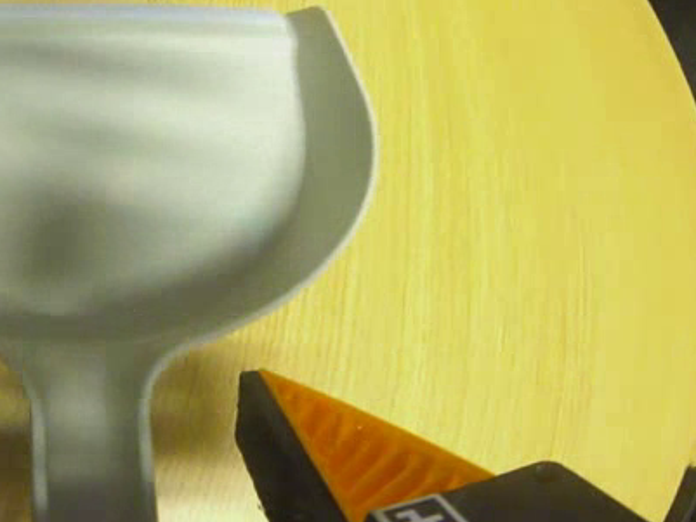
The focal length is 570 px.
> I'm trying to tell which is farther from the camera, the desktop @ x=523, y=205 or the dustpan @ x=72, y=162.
the desktop
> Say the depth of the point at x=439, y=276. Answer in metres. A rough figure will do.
0.23 metres
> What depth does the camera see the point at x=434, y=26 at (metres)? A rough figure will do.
0.27 metres
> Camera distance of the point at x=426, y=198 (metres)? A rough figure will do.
0.23 metres
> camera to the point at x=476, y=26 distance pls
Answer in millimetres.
289 millimetres
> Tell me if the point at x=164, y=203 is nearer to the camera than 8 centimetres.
no
